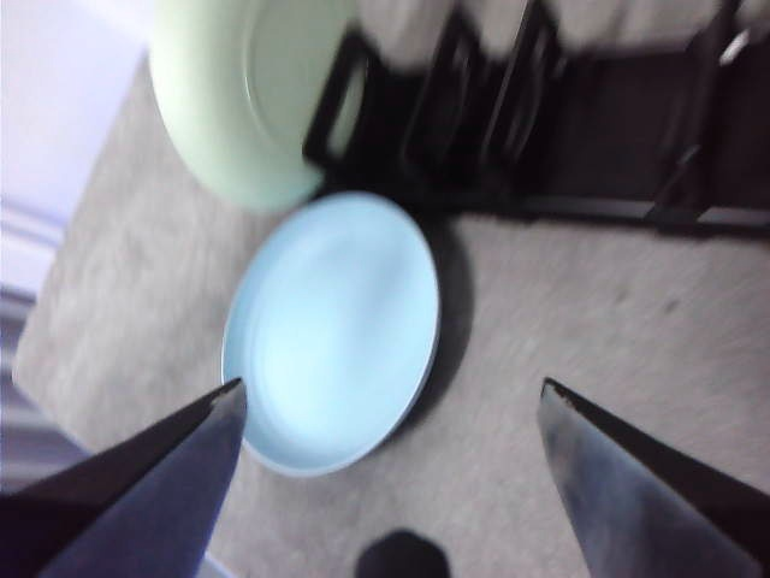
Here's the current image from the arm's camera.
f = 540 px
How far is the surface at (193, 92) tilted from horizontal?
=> 75 deg
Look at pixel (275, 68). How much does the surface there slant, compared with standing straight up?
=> 16 deg
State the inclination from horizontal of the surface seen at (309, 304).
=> 3 deg
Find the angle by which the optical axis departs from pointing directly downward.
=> 41 deg
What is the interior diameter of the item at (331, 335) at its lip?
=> 19 cm
